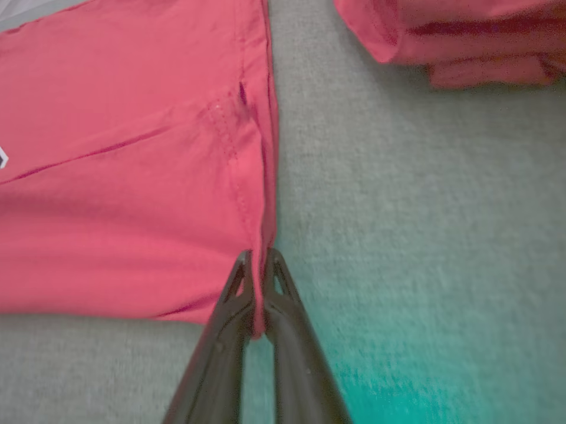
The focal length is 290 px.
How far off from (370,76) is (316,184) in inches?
2.38

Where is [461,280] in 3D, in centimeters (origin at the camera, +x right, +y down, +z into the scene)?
(5.8, 2.3, 9.9)

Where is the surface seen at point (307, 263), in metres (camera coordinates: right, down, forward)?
(0.009, 0.019, 0.105)

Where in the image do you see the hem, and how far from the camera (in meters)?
(232,176), 0.116 meters

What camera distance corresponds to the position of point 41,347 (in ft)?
0.332

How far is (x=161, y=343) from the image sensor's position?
98 mm

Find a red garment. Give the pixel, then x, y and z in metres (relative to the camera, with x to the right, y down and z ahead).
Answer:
(486,35), at (0.068, -0.059, 0.106)

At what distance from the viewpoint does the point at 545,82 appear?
123mm

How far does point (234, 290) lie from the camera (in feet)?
0.278

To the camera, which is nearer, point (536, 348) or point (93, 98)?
point (536, 348)

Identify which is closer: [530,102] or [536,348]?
[536,348]

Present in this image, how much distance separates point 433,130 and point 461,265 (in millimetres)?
55

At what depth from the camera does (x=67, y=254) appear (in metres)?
0.113

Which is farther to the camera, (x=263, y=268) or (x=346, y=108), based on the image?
(x=346, y=108)

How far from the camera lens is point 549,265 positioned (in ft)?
0.322

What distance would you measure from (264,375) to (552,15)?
0.493ft

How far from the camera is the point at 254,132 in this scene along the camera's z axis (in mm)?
123

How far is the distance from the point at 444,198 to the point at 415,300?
0.039 metres

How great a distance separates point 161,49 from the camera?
0.545ft
